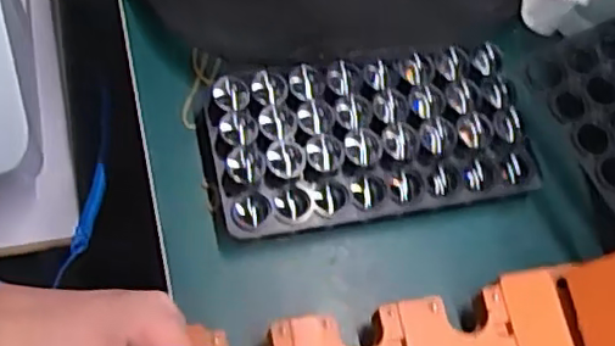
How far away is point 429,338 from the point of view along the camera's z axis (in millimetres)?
403

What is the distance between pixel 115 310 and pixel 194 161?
18.1 cm

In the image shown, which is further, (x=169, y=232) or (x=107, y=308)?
(x=169, y=232)

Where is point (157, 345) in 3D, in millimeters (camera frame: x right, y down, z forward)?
(-58, 67, 282)

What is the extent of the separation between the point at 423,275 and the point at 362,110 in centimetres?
10.8

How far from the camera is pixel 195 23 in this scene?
0.487 meters

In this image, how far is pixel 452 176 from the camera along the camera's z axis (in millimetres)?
470

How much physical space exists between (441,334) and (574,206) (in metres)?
0.137

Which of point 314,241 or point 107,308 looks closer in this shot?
point 107,308

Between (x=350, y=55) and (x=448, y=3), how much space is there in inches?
3.61

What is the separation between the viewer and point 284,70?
0.462 m

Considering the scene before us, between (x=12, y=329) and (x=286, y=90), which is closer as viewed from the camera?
(x=12, y=329)

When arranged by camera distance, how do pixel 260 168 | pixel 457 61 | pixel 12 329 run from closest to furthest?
pixel 12 329
pixel 260 168
pixel 457 61

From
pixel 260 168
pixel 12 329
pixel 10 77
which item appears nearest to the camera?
pixel 12 329

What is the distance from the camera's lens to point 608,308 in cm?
39.6

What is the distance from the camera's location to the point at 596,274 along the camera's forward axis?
404mm

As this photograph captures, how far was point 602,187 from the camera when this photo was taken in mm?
433

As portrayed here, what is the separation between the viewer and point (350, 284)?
45.0cm

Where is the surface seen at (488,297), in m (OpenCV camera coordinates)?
(0.100, 0.069, 0.415)

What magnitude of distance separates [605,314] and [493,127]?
127 mm

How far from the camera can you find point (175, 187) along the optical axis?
0.455m

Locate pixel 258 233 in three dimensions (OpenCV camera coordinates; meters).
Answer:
(-0.028, 0.035, 0.428)

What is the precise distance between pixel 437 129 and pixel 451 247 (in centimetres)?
7.4
